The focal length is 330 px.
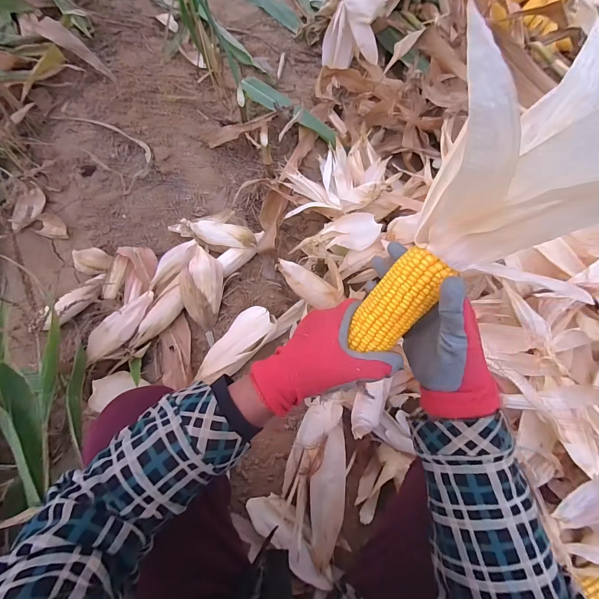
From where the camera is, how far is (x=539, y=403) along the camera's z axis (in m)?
0.58

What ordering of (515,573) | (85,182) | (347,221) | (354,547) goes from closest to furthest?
(515,573)
(354,547)
(347,221)
(85,182)

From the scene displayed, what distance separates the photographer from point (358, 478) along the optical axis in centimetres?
72.3

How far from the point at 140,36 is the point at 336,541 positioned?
173.4 cm

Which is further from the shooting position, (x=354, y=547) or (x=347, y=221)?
(x=347, y=221)

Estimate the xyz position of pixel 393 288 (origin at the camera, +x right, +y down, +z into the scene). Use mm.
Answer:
(85, -12, 302)

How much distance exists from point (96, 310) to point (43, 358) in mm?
268

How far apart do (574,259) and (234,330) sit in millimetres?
711

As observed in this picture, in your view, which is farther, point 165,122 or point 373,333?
point 165,122

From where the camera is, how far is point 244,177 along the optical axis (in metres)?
1.02

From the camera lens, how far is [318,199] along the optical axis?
35.58 inches

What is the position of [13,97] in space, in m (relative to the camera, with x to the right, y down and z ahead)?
(-0.892, -0.635, 1.010)

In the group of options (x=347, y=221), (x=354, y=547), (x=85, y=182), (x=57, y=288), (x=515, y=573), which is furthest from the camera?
(x=85, y=182)

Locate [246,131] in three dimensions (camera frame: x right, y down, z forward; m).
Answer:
(-0.162, -0.520, 0.987)

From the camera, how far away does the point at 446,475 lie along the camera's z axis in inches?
12.58

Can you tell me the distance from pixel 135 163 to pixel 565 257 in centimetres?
113.1

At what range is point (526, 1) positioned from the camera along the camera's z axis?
1.15 m

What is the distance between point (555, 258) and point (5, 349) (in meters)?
1.07

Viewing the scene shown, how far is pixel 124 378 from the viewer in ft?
2.54

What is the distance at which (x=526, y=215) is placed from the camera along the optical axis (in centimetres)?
22.0

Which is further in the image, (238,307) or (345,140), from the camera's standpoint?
(345,140)

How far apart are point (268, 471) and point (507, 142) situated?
73.7cm

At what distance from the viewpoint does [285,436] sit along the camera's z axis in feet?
2.49
